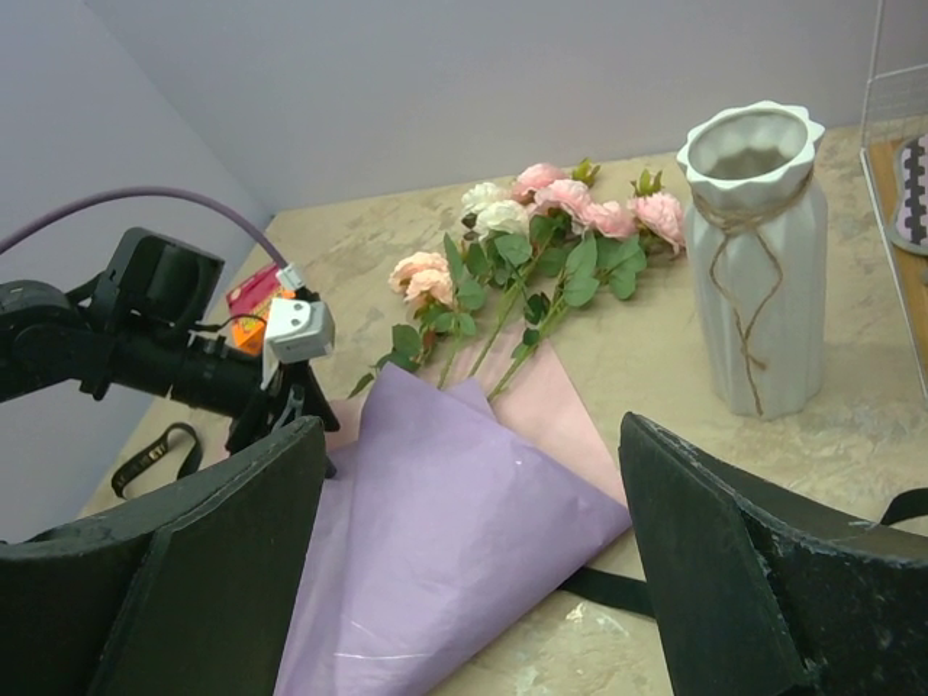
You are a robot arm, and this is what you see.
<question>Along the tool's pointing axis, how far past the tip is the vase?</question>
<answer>0.17 m</answer>
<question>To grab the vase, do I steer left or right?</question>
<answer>right</answer>
